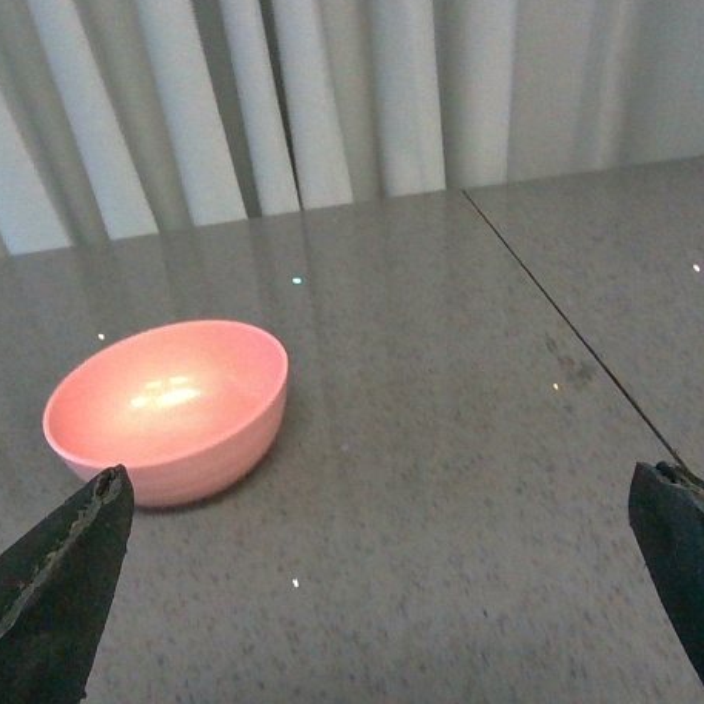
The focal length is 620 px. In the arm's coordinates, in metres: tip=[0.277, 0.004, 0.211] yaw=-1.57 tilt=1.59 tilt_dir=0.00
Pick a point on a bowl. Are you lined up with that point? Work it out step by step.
Bowl: pixel (170, 410)
Where the gripper would land if lowered straight down: below the picture
Gap right in the picture ≈ -0.125 m
Gap up in the picture ≈ 0.248 m
Picture right, in the arm's axes = (cos(yaw), sin(yaw)) = (cos(-1.57), sin(-1.57)) = (0.001, -1.000)
Picture up, in the arm's axes = (-sin(yaw), cos(yaw)) = (1.000, 0.001)
Move = gap right × picture right + gap up × picture up = -0.125 × (0.001, -1.000) + 0.248 × (1.000, 0.001) = (0.248, 0.125) m
Goal = tip + move = (0.277, 0.004) + (0.248, 0.125) = (0.525, 0.129) m
Length of the move = √(0.248² + 0.125²) = 0.278 m
Lined up (within 0.02 m)? 0.278 ≥ 0.02, so no
